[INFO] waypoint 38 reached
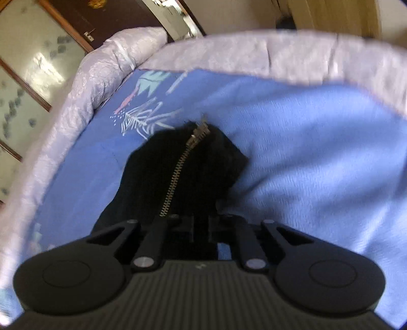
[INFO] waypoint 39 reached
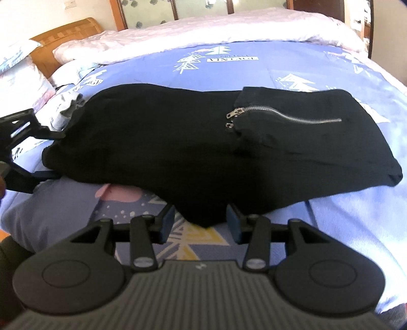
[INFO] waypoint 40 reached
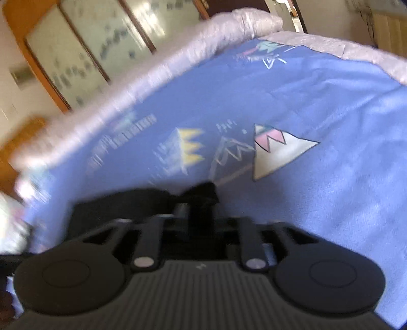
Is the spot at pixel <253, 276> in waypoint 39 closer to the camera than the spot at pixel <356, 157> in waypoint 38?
yes

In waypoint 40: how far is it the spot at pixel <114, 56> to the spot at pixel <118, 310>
90.4in

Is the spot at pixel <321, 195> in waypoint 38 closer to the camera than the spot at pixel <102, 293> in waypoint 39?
no

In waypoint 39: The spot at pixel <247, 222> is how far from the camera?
3.8in

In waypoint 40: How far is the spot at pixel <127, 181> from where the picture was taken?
13.8in

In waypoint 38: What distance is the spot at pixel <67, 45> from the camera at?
43.9in

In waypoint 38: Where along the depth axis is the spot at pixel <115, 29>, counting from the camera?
53.9in

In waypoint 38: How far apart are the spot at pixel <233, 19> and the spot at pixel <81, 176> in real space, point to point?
51.5in

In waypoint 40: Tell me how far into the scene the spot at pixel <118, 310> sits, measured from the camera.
1.4in

